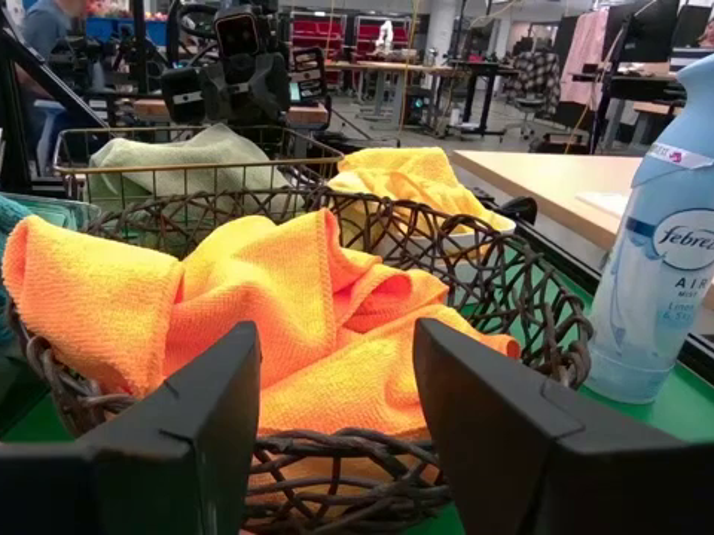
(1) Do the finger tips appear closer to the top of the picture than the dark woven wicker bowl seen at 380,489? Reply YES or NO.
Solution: YES
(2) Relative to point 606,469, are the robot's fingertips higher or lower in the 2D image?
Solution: higher
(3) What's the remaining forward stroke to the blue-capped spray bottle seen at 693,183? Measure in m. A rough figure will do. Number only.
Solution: 0.20
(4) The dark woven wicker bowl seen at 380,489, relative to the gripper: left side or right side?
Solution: right
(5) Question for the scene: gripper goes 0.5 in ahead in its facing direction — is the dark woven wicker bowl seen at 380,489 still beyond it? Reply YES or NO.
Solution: YES
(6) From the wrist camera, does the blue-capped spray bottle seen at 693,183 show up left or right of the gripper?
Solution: right
